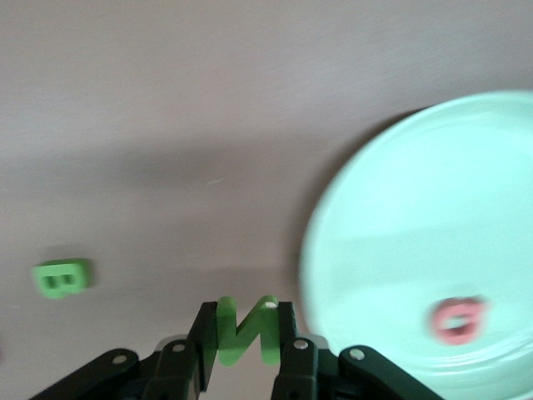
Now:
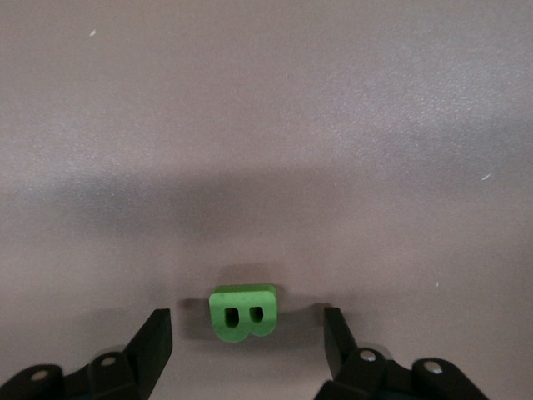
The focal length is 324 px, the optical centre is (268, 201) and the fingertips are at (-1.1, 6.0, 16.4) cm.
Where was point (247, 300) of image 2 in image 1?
[59, 270]
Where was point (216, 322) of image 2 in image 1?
[40, 285]
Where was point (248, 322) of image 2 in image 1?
[65, 285]
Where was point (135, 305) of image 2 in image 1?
out of view
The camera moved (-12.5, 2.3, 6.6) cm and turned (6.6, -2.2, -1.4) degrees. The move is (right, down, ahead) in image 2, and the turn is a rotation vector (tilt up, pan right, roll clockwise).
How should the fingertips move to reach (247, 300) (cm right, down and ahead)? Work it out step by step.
Same point in image 1: (59, 270)
Lens distortion: small
With the camera's turn undone = (59, 270) rotated by (-6.6, 2.2, 1.4) degrees = (68, 303)
Shift in x = 68 - 247 = -179 px
Pixels from centre = 68 - 268 = -200 px
Depth = (focal length × move right - pixels from centre × move ahead) / shift = (324 × (-12.5) - (-200) × 6.6) / (-179) = (-4050 - (-1320)) / (-179) = -2730 / (-179) = 15.3 cm
Right of the camera = (x - centre x) × depth / focal length = (247 - 268) × 15.3 / 324 = -1.0 cm
Down from the camera = (y - centre y) × depth / focal length = (300 - 201) × 15.3 / 324 = 4.7 cm
From the fingertips = (right, down, depth) - fingertips = (-1.0, 4.7, 15.3) - (-1.1, 6.0, 16.4) = (0.1, -1.3, -1.1) cm
Would the fingertips close on that exact spot? maybe
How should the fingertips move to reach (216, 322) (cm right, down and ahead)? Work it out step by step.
Same point in image 1: (40, 285)
Lens distortion: small
With the camera's turn undone = (40, 285) rotated by (-6.6, 2.2, 1.4) degrees = (48, 318)
Shift in x = 48 - 216 = -168 px
Pixels from centre = 48 - 268 = -220 px
Depth = (focal length × move right - pixels from centre × move ahead) / shift = (324 × (-12.5) - (-220) × 6.6) / (-168) = (-4050 - (-1452)) / (-168) = -2598 / (-168) = 15.5 cm
Right of the camera = (x - centre x) × depth / focal length = (216 - 268) × 15.5 / 324 = -2.5 cm
Down from the camera = (y - centre y) × depth / focal length = (322 - 201) × 15.5 / 324 = 5.8 cm
From the fingertips = (right, down, depth) - fingertips = (-2.5, 5.8, 15.5) - (-1.1, 6.0, 16.4) = (-1.4, -0.2, -0.9) cm
Would the fingertips close on that exact spot? yes
